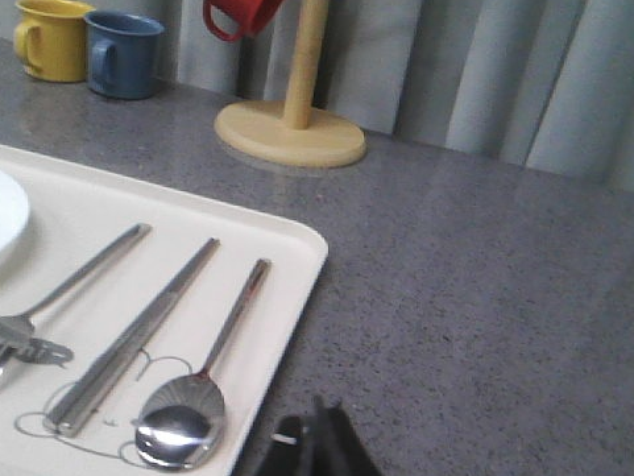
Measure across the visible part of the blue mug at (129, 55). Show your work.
Physical size ≈ 6.2 cm
Opposite edges: (88, 50), (154, 59)
Apparent size = √((154 - 88)² + (59 - 50)²) = 67 px
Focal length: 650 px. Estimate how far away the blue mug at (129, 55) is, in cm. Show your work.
Distance from the camera = focal length × physical size / apparent size = 650 × 6.2 / 67 = 60.1 cm
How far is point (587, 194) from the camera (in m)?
0.64
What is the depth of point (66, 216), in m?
0.43
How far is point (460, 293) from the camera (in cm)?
43.7
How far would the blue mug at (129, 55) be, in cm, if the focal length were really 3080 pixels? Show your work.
Distance from the camera = focal length × physical size / apparent size = 3080 × 6.2 / 67 = 285.0 cm
